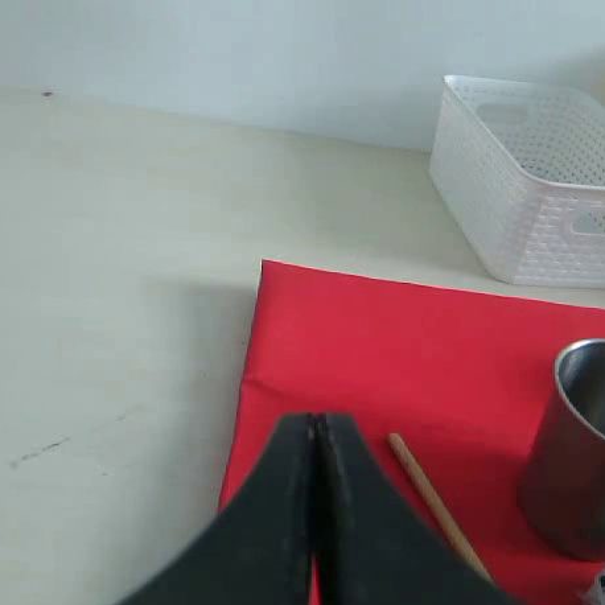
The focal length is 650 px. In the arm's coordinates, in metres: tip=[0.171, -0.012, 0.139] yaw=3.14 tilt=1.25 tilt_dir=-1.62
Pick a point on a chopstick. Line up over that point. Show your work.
Chopstick: at (435, 501)
Spot straight below the gripper: below the picture
Offset right in the picture ≈ 0.082 m
Offset up in the picture ≈ 0.105 m
Picture right, in the arm's axes = (cos(yaw), sin(yaw)) = (cos(3.14), sin(3.14)) = (-1.000, 0.002)
Picture up, in the arm's axes = (-sin(yaw), cos(yaw)) = (-0.002, -1.000)
Move = offset right × picture right + offset up × picture up = 0.082 × (-1.000, 0.002) + 0.105 × (-0.002, -1.000) = (-0.082, -0.105) m
Goal = tip + move = (0.171, -0.012) + (-0.082, -0.105) = (0.089, -0.117) m
Length of the move = √((-0.082)² + (-0.105)²) = 0.133 m
Lined up before the move (within 0.02 m)? 0.133 ≥ 0.02, so no
